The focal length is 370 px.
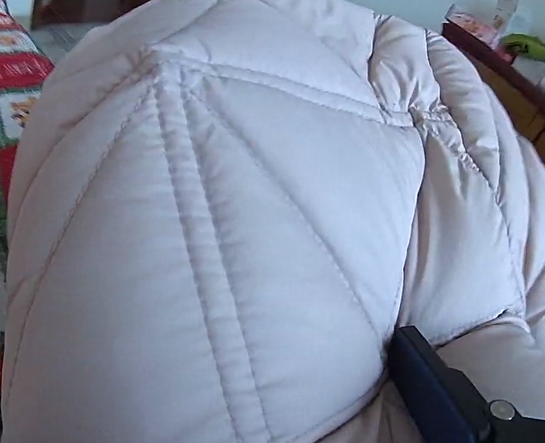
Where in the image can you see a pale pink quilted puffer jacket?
(228, 232)

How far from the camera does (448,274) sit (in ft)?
0.374

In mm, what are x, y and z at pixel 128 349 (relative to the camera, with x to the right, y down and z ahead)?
(-25, 23, 59)

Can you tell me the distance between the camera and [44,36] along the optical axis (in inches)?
57.45

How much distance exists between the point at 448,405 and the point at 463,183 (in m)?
0.086

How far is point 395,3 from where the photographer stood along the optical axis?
49.52 inches

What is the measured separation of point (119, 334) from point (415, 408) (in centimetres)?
7.6

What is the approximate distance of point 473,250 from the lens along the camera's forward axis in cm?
11.8

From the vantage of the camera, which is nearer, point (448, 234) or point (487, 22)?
point (448, 234)

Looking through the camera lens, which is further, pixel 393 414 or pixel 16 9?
pixel 16 9

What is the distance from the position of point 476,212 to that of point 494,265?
0.069ft

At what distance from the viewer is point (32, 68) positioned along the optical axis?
11.37 inches

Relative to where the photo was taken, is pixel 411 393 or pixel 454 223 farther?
pixel 454 223

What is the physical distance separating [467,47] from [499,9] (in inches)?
17.95

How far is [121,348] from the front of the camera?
58 mm

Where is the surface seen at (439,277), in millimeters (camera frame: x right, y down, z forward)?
(56, 18, 113)

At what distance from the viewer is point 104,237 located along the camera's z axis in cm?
6.4

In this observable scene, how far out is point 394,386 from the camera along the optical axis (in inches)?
3.74
